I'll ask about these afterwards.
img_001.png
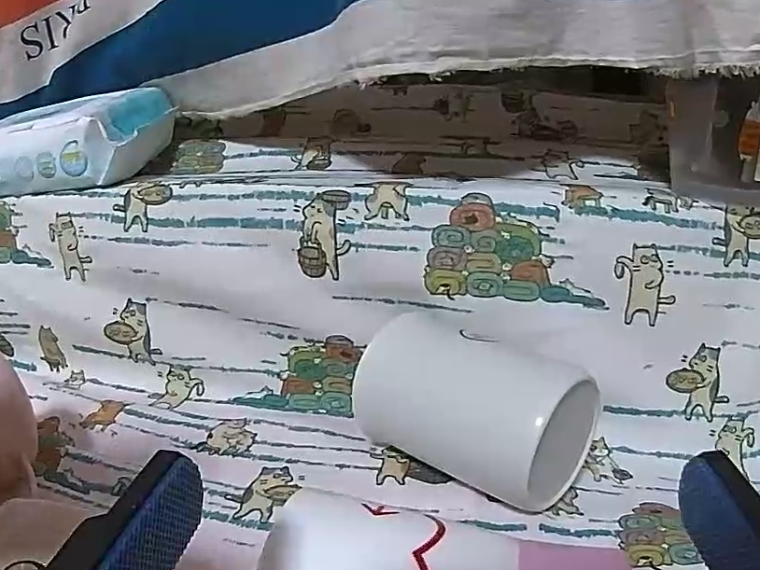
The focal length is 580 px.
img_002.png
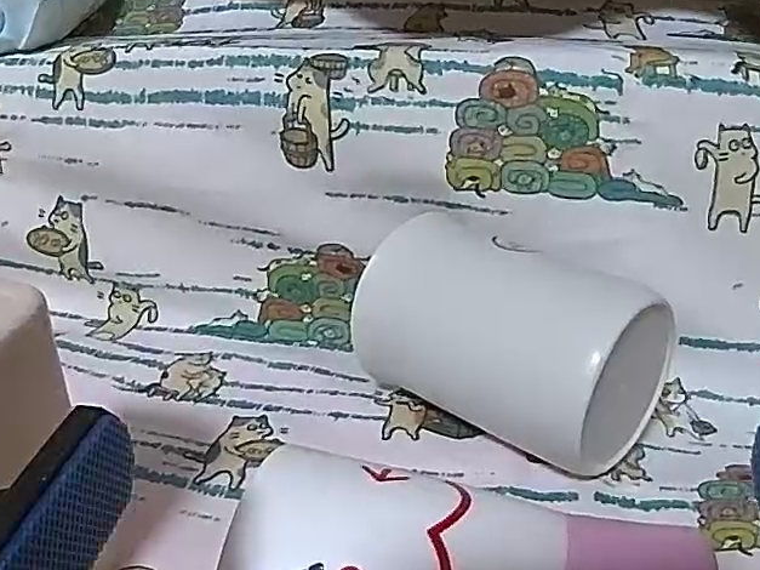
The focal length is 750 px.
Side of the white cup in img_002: right.
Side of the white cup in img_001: right.
